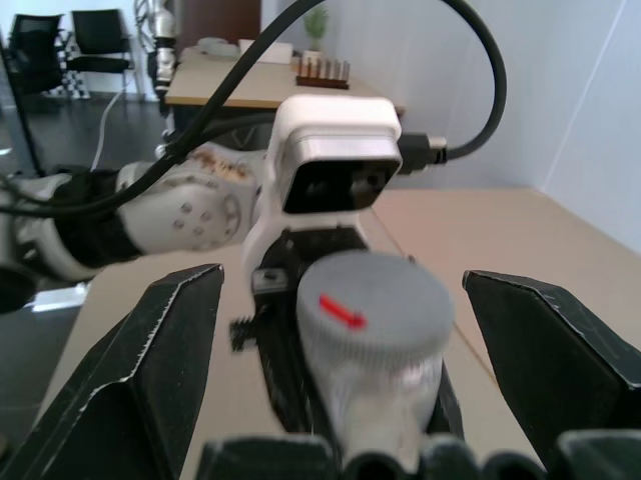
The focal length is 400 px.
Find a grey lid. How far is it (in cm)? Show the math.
Position in the image: (406, 307)
Endpoints: (298, 299), (453, 318)
Apparent size = √((453 - 298)² + (318 - 299)²) = 156 px
Actual size ≈ 4.3 cm
Distance from the camera = focal length · actual size / apparent size = 400 · 4.3 / 156 = 11.0 cm
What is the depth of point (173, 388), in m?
0.069
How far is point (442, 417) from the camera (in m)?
0.109
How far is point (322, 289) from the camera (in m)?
0.116
